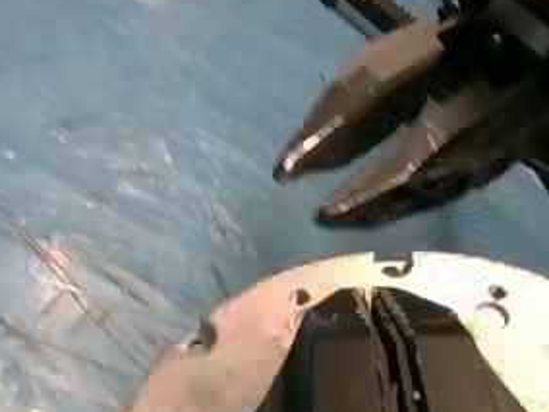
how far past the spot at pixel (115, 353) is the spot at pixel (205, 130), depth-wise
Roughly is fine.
by 10 cm
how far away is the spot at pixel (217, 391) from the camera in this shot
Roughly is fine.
Maybe 10 cm.
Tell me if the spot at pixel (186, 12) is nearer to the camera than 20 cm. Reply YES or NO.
NO
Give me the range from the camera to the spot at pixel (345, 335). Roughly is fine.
It's about 8 cm away.
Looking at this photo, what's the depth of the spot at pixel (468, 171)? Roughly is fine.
Estimated at 17 cm.
